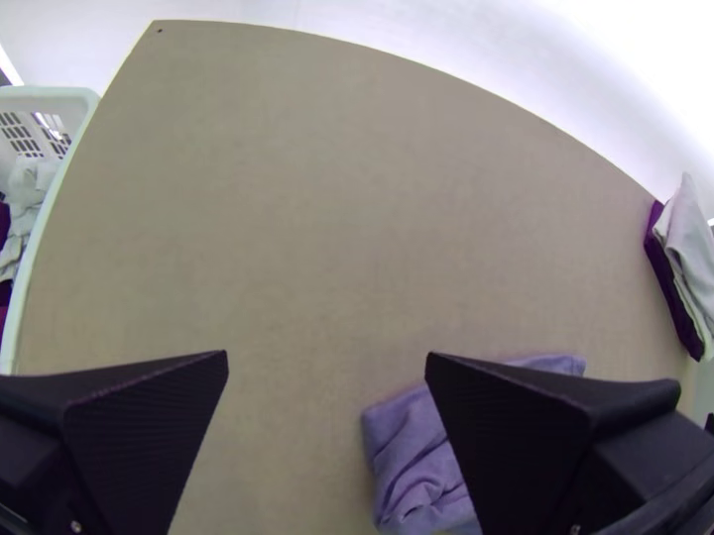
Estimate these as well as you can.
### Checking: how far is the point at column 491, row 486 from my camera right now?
around 7 cm

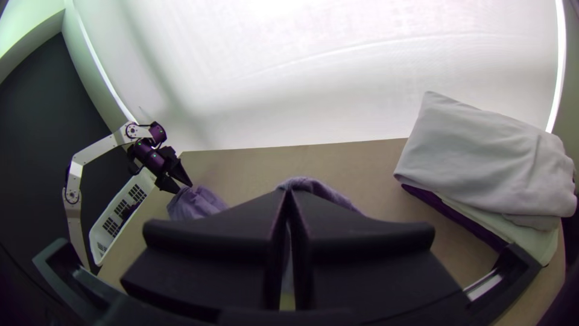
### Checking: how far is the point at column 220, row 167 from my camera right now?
around 62 cm

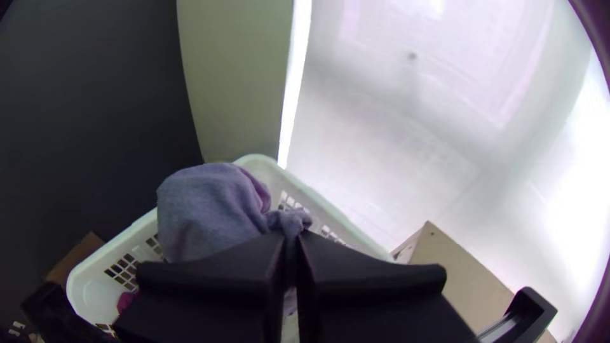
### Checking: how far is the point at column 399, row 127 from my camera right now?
around 38 cm

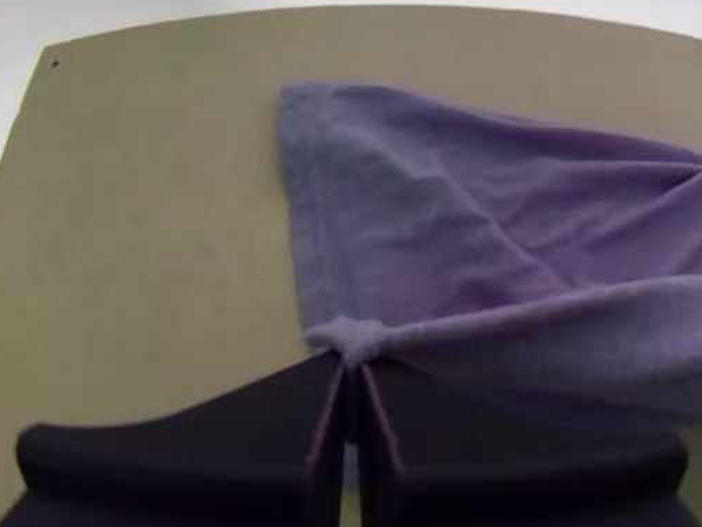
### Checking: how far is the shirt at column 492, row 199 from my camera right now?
around 26 cm

